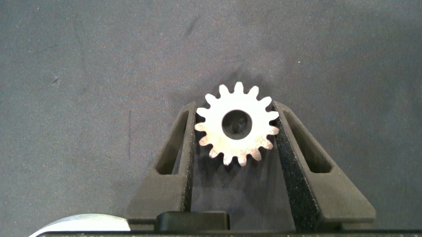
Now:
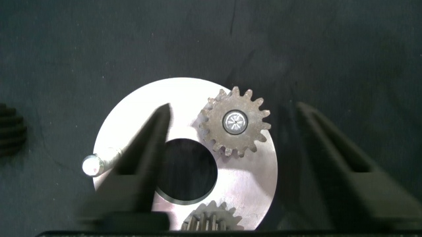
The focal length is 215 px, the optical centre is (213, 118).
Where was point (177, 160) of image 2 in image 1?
out of view
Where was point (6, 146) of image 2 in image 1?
out of view
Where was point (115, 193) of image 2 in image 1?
on the gripper
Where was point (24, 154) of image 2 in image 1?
out of view
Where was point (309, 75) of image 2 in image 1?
[228, 197]
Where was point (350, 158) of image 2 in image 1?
on the gripper
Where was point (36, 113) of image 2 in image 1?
out of view
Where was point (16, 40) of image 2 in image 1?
out of view
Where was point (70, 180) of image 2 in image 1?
out of view
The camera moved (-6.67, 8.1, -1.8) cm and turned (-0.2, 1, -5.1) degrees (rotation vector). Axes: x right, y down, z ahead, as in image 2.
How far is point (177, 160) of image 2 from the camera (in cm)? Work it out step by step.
Same point in image 1: out of view, so can't triangulate
Depth: about 16.2 cm
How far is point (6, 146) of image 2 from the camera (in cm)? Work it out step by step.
Same point in image 1: out of view, so can't triangulate
Depth: about 15.7 cm
